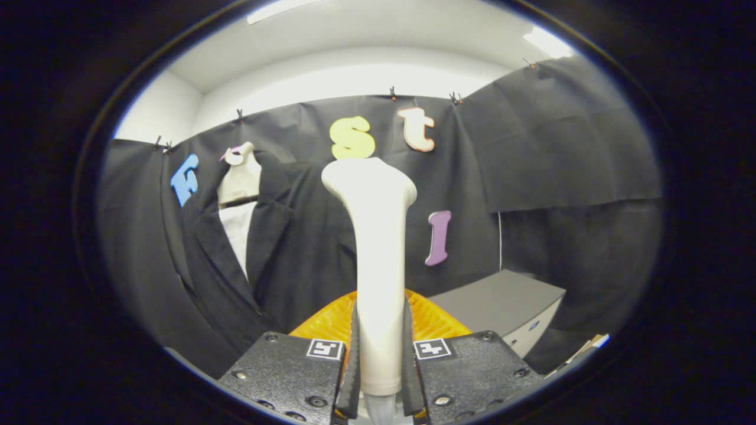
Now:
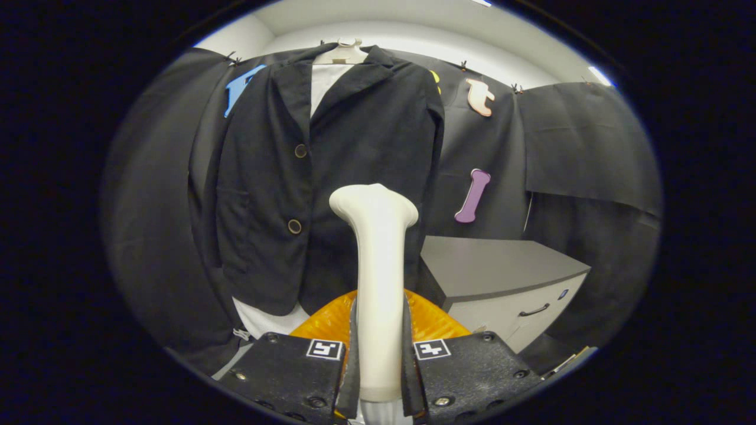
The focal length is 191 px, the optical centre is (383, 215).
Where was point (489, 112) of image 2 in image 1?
[431, 144]
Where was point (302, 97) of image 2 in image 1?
[232, 265]
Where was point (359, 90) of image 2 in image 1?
[271, 251]
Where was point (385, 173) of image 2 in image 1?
hidden
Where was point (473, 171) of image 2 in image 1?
[431, 217]
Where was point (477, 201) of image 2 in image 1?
[444, 241]
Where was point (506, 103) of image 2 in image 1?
[448, 120]
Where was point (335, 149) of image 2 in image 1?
[283, 308]
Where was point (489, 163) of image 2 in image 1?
[446, 199]
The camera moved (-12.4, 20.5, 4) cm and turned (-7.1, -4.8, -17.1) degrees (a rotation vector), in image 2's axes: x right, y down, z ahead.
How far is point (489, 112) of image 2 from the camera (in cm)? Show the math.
Match in image 1: (431, 144)
Lens distortion: too large to triangulate
Estimated depth ≈ 71.9 cm
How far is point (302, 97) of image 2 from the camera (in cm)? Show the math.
Match in image 1: (232, 265)
Lens distortion: too large to triangulate
Estimated depth ≈ 22.3 cm
